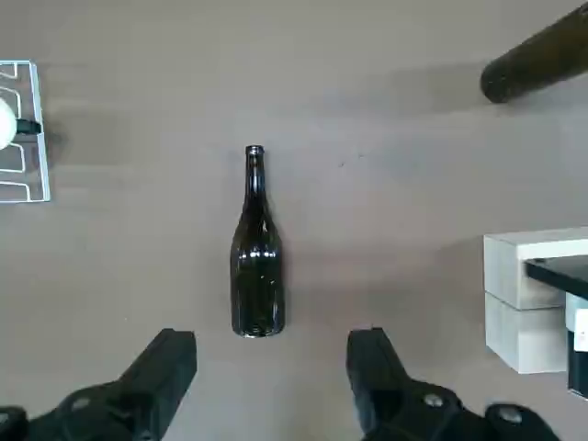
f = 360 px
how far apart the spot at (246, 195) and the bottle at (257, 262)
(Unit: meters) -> 0.109
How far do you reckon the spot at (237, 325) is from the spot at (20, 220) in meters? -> 0.422
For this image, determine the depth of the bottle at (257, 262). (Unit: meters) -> 0.539
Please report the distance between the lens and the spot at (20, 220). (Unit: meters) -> 0.607
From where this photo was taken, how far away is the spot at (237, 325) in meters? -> 0.544
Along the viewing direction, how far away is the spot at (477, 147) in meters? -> 0.588
